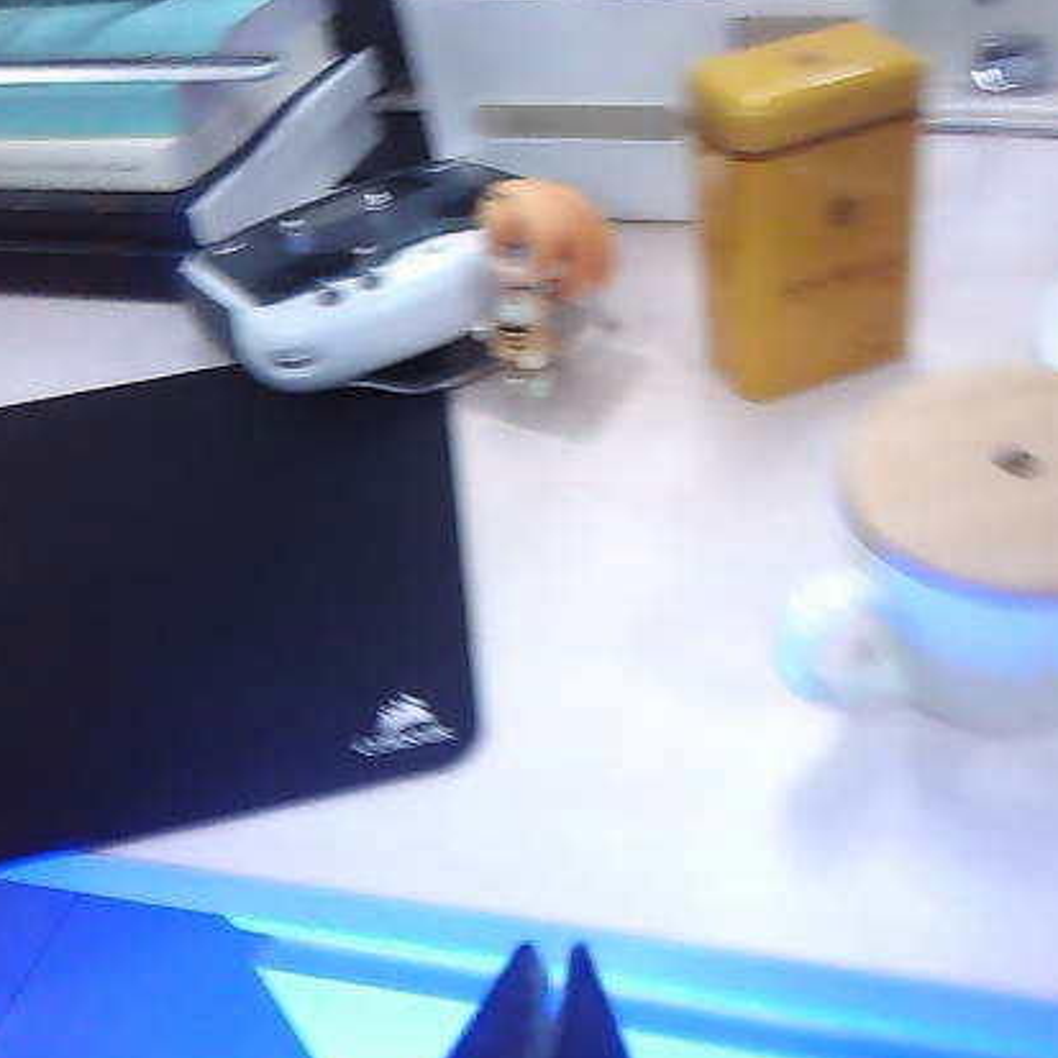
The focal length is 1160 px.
I need the actual distance from the lidded mug seen at x=1005, y=552 to the yellow tin seen at x=810, y=203, not the on-screen one. I need it in cm. Roughly is fine.
20 centimeters.
The yellow tin — how wide is it in reality? I need it in cm. Roughly is fine.
9 centimeters.
Find the distance between the lidded mug and the camera. I need it in cm. Roughly is fine.
31 centimeters.
How much length does the yellow tin have? I need it in cm. Roughly is fine.
14 centimeters.
